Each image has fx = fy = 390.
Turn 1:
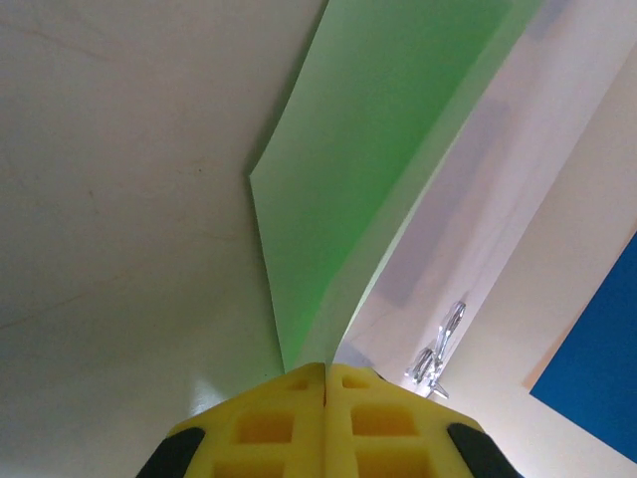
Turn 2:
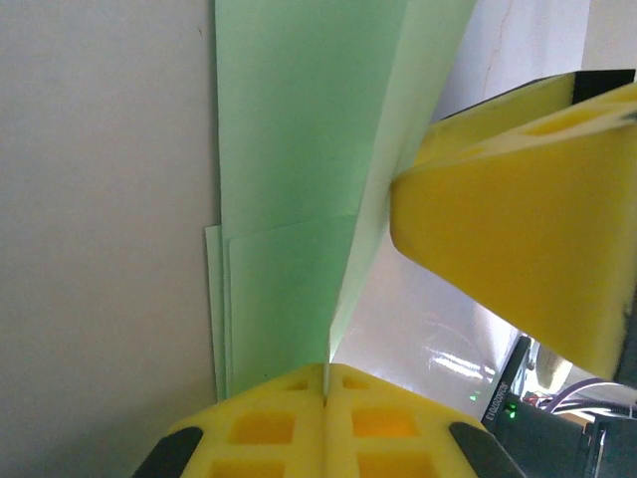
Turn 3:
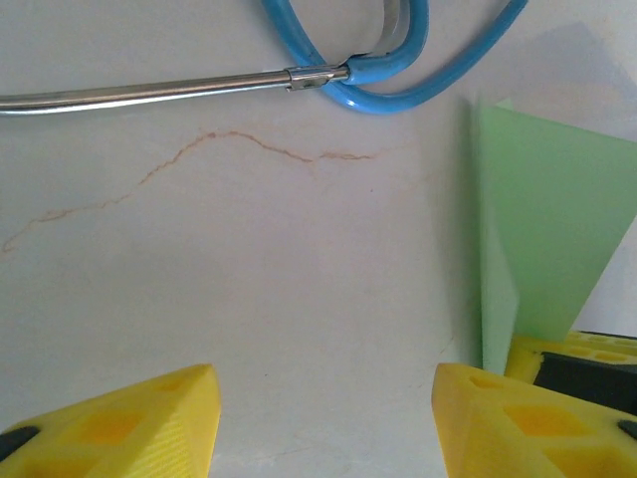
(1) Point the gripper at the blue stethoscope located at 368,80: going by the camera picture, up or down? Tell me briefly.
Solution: Move up in the image.
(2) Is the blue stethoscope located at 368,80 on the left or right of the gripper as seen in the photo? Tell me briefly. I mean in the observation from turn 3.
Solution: Looks like right.
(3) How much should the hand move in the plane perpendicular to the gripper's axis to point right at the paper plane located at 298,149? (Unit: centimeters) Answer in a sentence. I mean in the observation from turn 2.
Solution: 0.7 cm to the left and 5.0 cm up should do it.
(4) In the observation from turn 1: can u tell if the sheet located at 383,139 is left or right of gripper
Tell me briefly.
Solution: The sheet located at 383,139? right.
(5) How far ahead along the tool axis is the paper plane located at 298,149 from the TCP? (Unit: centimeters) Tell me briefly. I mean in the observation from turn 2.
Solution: About 2.6 cm.
